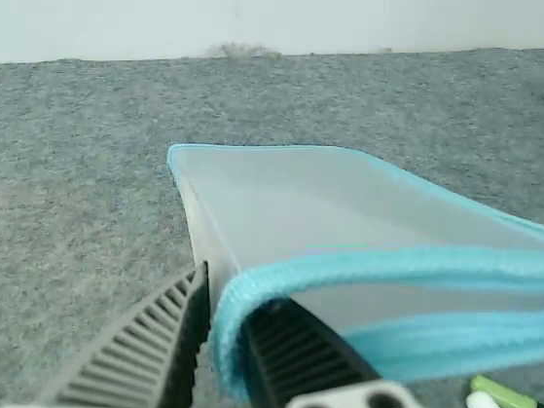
> Distance of the spot at pixel [135, 34] from the lens? In millimeters, please. Reply in plain English.
Looking through the camera, the spot at pixel [135, 34] is about 399 millimeters away.
> From where this photo was taken, how far away is the spot at pixel [18, 29]? In millimeters, please. Reply in plain English.
The distance between the lens and the spot at pixel [18, 29] is 379 millimeters.
> Depth to the spot at pixel [239, 317], please. In millimeters, please. Reply in plain English.
The spot at pixel [239, 317] has a depth from the camera of 103 millimeters.
> Checking: how far is the spot at pixel [508, 29] from my camera right now? In millimeters, please. Reply in plain English.
The spot at pixel [508, 29] sits 460 millimeters from the camera.
> what is distance between the spot at pixel [33, 380] and the spot at pixel [508, 29]
In millimeters, please. Reply in plain English.
The direct distance between the spot at pixel [33, 380] and the spot at pixel [508, 29] works out to 510 millimeters.
> Who's farther from the camera here, the spot at pixel [107, 336] or the spot at pixel [511, 391]? Reply in plain English.
In terms of distance to the camera, between the spot at pixel [107, 336] and the spot at pixel [511, 391] the larger belongs to the spot at pixel [511, 391].
